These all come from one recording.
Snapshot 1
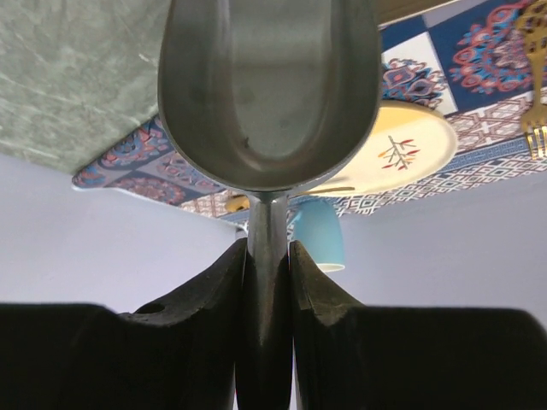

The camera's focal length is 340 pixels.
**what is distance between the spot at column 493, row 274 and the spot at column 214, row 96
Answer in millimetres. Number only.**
468

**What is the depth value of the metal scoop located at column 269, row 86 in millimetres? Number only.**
155

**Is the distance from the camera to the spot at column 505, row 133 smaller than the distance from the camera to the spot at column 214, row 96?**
nope

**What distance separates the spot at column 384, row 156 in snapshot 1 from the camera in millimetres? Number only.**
380

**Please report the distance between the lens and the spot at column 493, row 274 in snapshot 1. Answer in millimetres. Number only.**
457

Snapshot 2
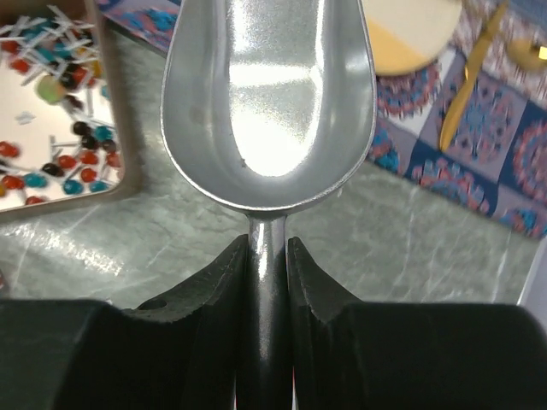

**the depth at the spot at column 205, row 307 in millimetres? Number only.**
74

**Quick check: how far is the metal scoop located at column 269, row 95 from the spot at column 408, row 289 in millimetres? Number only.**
310

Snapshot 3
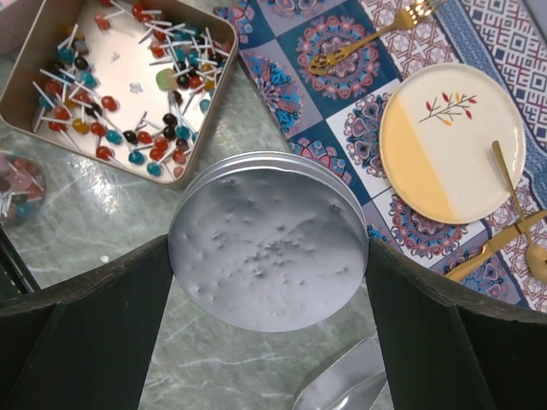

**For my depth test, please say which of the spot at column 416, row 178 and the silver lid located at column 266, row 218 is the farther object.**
spot at column 416, row 178

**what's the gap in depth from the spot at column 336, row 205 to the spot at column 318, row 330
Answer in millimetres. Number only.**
284

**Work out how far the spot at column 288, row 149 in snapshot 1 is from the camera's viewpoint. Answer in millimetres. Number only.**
157

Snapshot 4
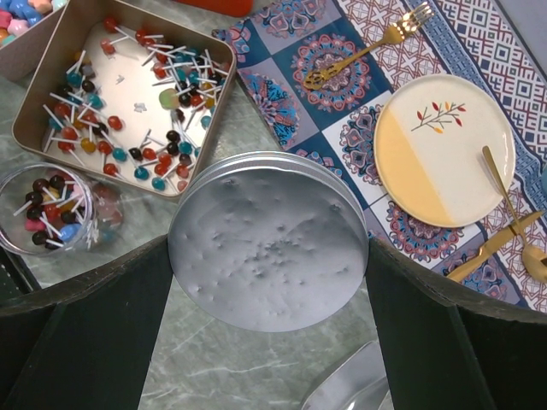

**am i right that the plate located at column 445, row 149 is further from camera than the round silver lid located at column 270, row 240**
yep

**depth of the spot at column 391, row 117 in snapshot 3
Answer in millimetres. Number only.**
423

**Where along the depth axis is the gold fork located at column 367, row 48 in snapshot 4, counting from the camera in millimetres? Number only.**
453

